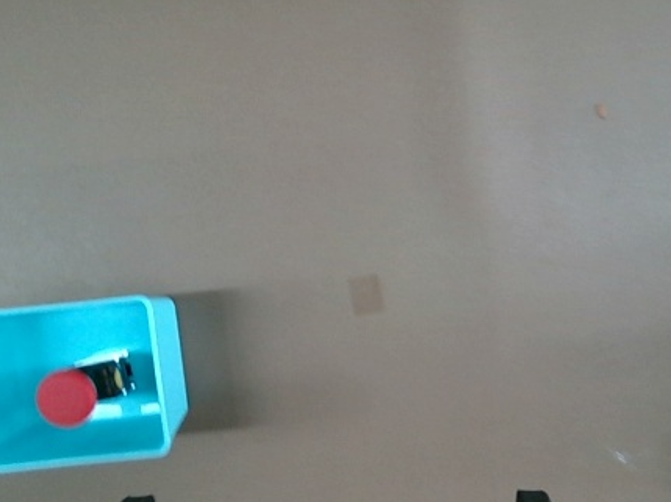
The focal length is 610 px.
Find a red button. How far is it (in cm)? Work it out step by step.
Position in the image: (66, 393)
Opposite edges: (46, 377), (87, 418)
Size in pixels = √((87 - 46)² + (418 - 377)²) = 58 px
True size ≈ 3.7 cm
Distance = focal length × true size / size in pixels = 610 × 3.7 / 58 = 38.9 cm
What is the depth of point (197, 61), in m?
0.458
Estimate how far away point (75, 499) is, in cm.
47.9
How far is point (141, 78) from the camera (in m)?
0.458
